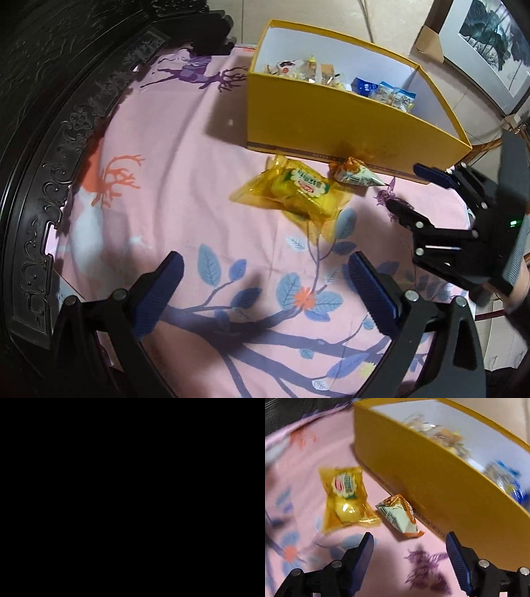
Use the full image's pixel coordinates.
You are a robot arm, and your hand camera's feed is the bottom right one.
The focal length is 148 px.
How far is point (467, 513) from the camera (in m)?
0.14
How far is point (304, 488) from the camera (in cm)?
21.2
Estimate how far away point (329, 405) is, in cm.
31.6
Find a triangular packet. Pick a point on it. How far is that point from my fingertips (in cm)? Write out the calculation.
Where the fingertips would meet: pixel (412, 538), depth ≈ 12.9 cm
Triangular packet: pixel (401, 517), depth ≈ 16.3 cm
Forward = object depth - fingertip depth = 16.3 - 12.9 = 3.4 cm
Right of the fingertips ≈ -1.1 cm
Down from the fingertips ≈ -1.5 cm
Straight-line distance = √(forward² + right² + down²) = √(3.4² + (-1.1)² + (-1.5)²) = 3.9 cm
